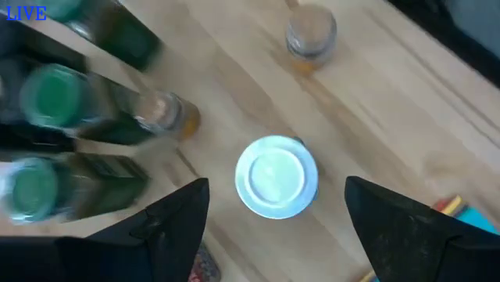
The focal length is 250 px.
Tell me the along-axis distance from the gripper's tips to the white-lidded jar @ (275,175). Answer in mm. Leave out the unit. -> 50
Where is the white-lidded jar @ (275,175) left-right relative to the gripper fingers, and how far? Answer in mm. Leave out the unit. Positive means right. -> 5
